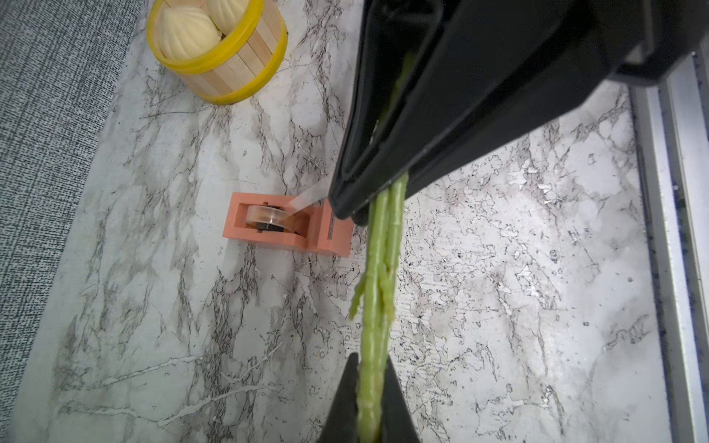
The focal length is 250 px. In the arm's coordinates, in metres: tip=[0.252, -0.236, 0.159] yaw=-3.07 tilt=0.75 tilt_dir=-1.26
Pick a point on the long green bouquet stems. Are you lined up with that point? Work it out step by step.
Long green bouquet stems: at (380, 249)
Spot straight below the gripper: (398, 323)
Offset right in the image ≈ 0.013 m (measured in the arm's xy plane; from this camera angle, the point appears left of the landing spot)
Offset up in the image ≈ 0.037 m
Image right, in the arm's axes = (cos(yaw), sin(yaw)) = (cos(-3.07), sin(-3.07)) = (-0.997, -0.072)
Image up, in the arm's axes = (-sin(yaw), cos(yaw)) = (0.072, -0.997)
Move = offset right · image right + offset up · image up = 0.013 · (-0.997, -0.072) + 0.037 · (0.072, -0.997) = (-0.010, -0.038) m
Goal = tip + move = (0.252, -0.236) + (-0.010, -0.038) = (0.242, -0.274) m
Distance to move = √((-0.010)² + (-0.038)²) = 0.039 m
Lined up (within 0.02 m)? 0.039 ≥ 0.02, so no
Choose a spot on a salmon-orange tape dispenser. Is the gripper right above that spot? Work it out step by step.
Salmon-orange tape dispenser: at (285, 240)
Spot straight below the gripper: (398, 323)
Offset right in the image ≈ -0.090 m
Offset up in the image ≈ 0.070 m
Image right, in the arm's axes = (cos(yaw), sin(yaw)) = (cos(-3.07), sin(-3.07)) = (-0.997, -0.072)
Image up, in the arm's axes = (-sin(yaw), cos(yaw)) = (0.072, -0.997)
Move = offset right · image right + offset up · image up = -0.090 · (-0.997, -0.072) + 0.070 · (0.072, -0.997) = (0.095, -0.063) m
Goal = tip + move = (0.252, -0.236) + (0.095, -0.063) = (0.347, -0.299) m
Distance to move = √(0.095² + (-0.063)²) = 0.114 m
Lined up (within 0.02 m)? 0.114 ≥ 0.02, so no
